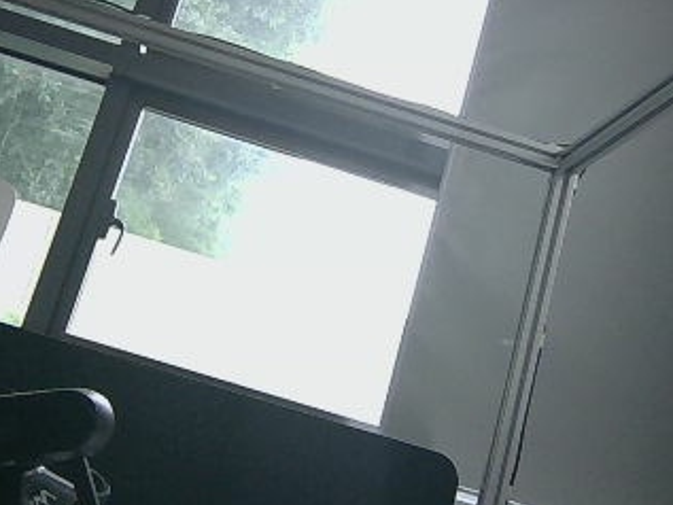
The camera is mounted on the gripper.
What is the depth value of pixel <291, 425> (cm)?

233.1 cm

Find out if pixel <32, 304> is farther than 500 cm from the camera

no

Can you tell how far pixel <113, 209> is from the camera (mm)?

2803 mm

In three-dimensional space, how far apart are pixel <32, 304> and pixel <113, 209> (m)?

0.348 m

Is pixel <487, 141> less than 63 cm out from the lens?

no

